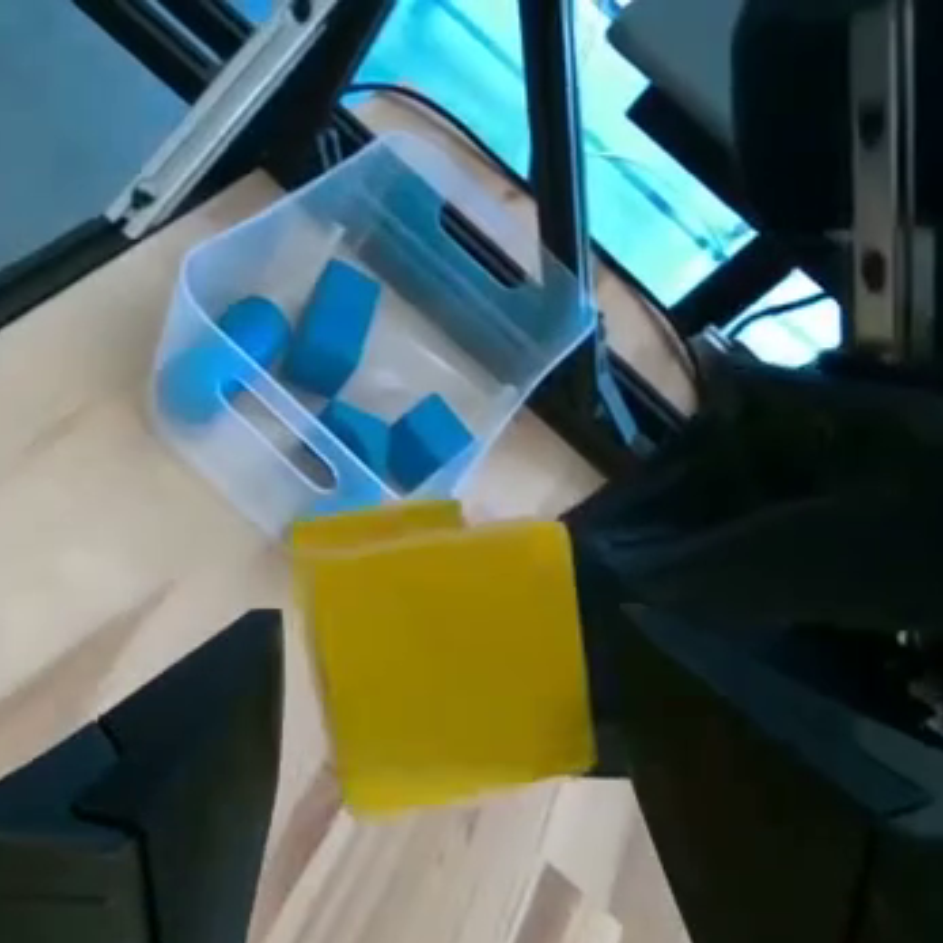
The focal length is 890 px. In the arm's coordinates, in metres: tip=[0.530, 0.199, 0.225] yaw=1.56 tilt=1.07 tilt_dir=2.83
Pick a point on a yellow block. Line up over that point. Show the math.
Yellow block: pixel (433, 596)
Going straight down, the gripper lands at: (462, 641)
Offset right in the picture ≈ -0.011 m
Offset up in the picture ≈ -0.001 m
Picture right, in the arm's axes = (cos(yaw), sin(yaw)) = (cos(1.56), sin(1.56)) = (0.011, 1.000)
Picture up, in the arm's axes = (-sin(yaw), cos(yaw)) = (-1.000, 0.011)
Move = offset right * picture right + offset up * picture up = -0.011 * (0.011, 1.000) + (-0.001) * (-1.000, 0.011) = (0.001, -0.011) m
Target = tip + move = (0.530, 0.199) + (0.001, -0.011) = (0.531, 0.188) m
Distance to move = sqrt(0.001^2 + (-0.011)^2) = 0.011 m
Lined up already (within 0.02 m)? 0.011 < 0.02, so yes
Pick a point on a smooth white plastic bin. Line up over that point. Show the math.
Smooth white plastic bin: pixel (482, 322)
Going straight down, the gripper lands at: (462, 641)
Offset right in the picture ≈ 0.156 m
Offset up in the picture ≈ 0.314 m
Picture right, in the arm's axes = (cos(yaw), sin(yaw)) = (cos(1.56), sin(1.56)) = (0.011, 1.000)
Picture up, in the arm's axes = (-sin(yaw), cos(yaw)) = (-1.000, 0.011)
Move = offset right * picture right + offset up * picture up = 0.156 * (0.011, 1.000) + 0.314 * (-1.000, 0.011) = (-0.312, 0.159) m
Target = tip + move = (0.530, 0.199) + (-0.312, 0.159) = (0.218, 0.358) m
Distance to move = sqrt((-0.312)^2 + 0.159^2) = 0.350 m
Lined up already (within 0.02 m)? 0.350 >= 0.02, so no
